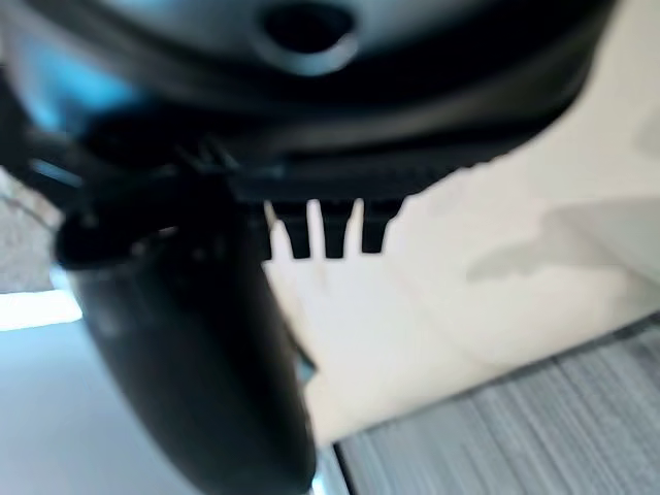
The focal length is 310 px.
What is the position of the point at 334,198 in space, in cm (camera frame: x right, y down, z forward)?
(0.1, -1.6, 8.3)

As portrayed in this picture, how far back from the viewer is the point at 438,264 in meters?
0.415

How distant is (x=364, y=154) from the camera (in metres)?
0.062

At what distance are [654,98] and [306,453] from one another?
31.2cm

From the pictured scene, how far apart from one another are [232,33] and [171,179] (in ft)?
0.102

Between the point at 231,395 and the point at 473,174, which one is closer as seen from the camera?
the point at 231,395

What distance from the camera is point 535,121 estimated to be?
6.0 centimetres

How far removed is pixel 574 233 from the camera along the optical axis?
0.274 metres

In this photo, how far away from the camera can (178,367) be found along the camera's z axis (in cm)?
6.8

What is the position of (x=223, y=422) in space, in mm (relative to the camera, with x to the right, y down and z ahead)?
(-26, 40, 76)

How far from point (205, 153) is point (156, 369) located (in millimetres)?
47

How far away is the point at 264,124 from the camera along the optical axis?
5.3cm

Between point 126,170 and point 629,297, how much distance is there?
35.3 cm

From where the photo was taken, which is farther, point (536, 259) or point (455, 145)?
point (536, 259)

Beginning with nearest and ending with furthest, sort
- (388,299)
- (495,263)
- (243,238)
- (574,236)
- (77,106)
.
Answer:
1. (77,106)
2. (243,238)
3. (574,236)
4. (495,263)
5. (388,299)

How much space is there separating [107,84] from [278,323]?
0.064 meters

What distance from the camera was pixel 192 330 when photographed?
6.6cm

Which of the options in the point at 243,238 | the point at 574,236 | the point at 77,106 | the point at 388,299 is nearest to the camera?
the point at 77,106

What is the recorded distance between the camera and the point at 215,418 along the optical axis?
0.075 m

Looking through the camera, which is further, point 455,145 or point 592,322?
point 592,322

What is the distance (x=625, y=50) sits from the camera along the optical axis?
219 mm

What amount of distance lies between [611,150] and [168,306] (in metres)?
0.321

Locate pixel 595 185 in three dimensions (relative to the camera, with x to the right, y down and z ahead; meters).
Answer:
(0.218, -0.060, 0.254)
